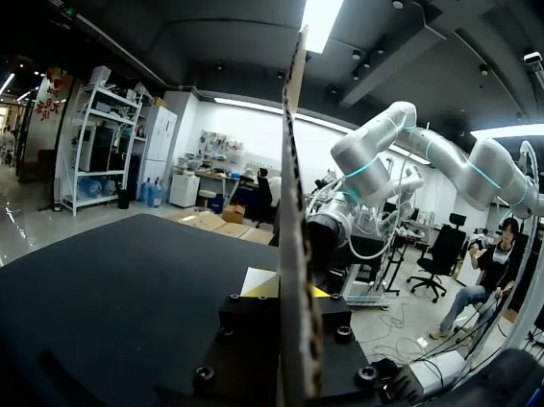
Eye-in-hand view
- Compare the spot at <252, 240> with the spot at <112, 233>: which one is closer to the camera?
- The spot at <112, 233>.
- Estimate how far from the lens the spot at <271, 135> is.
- 4.87 m.
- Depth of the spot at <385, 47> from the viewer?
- 1.85 m.
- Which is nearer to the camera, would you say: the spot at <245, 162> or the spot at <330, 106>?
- The spot at <330, 106>.
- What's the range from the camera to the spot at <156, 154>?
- 3.63 m.
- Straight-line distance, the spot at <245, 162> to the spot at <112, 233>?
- 4.58 m.
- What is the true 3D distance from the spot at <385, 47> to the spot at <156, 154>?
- 4.47 m.
